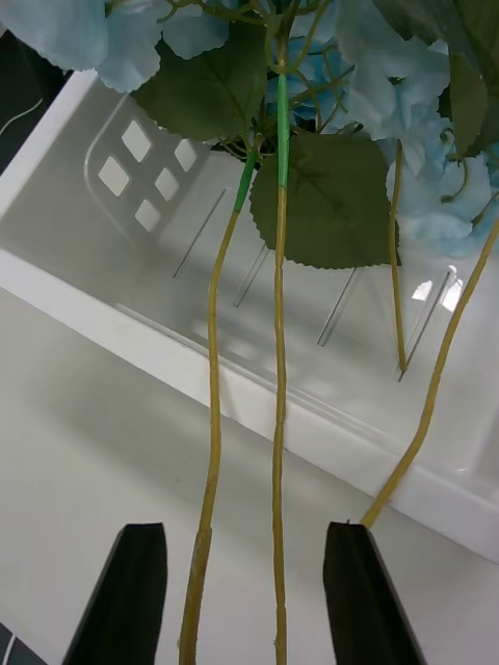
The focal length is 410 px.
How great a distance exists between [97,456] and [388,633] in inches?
9.16

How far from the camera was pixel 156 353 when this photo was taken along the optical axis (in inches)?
5.83

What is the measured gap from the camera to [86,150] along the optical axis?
217 mm

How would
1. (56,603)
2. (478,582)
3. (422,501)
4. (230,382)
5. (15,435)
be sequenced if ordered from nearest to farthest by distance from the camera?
(422,501), (230,382), (478,582), (56,603), (15,435)

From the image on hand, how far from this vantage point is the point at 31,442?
0.917 feet

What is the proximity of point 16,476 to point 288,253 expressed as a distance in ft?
0.778

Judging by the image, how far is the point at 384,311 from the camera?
0.246 m

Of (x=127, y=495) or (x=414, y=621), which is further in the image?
(x=127, y=495)

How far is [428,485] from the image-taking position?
12.0 cm

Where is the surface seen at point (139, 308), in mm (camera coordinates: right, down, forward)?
(-73, -17, 278)

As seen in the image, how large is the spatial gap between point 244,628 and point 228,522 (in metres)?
0.055

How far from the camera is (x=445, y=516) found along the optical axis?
119 mm

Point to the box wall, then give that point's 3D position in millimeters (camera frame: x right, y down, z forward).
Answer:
(155, 333), at (-34, 0, 152)

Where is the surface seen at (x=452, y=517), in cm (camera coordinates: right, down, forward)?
(6.0, 5.4, 11.8)

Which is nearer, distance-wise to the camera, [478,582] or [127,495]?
[478,582]

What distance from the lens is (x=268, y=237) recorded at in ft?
0.894

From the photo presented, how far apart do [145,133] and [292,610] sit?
28.7cm

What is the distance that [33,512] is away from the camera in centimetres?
26.5
